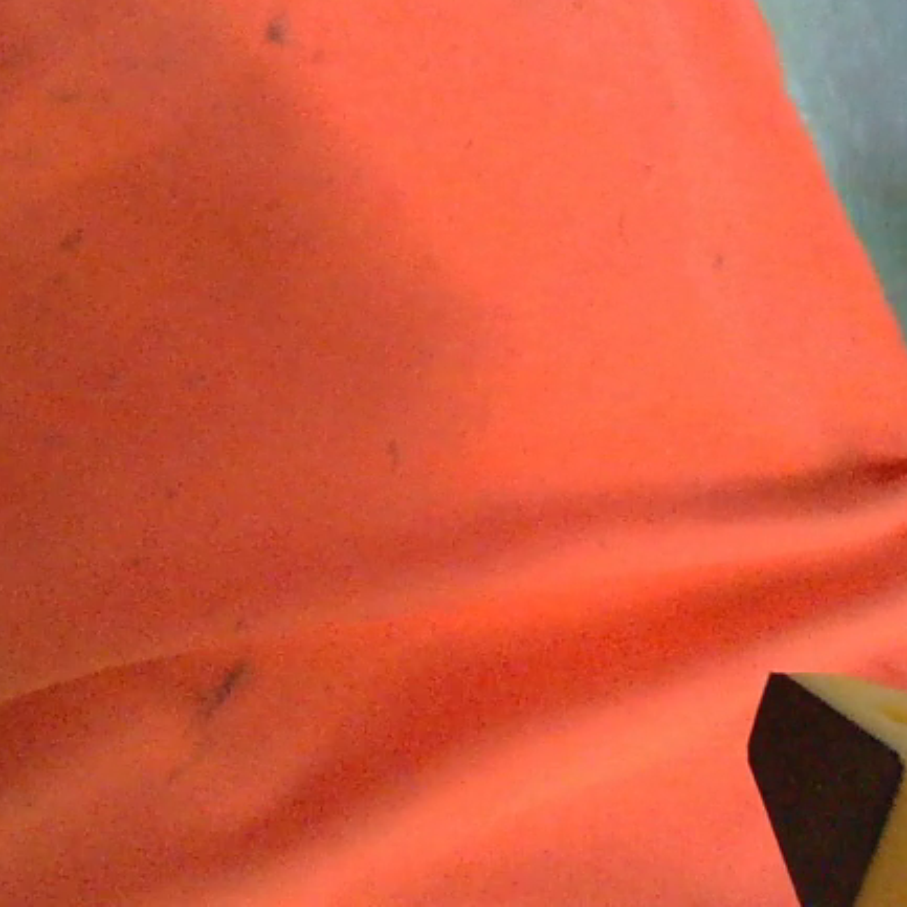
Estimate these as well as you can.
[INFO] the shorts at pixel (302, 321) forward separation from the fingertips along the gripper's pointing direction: 54 mm.
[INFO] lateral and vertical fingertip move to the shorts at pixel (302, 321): Left: 9 mm, up: 19 mm.
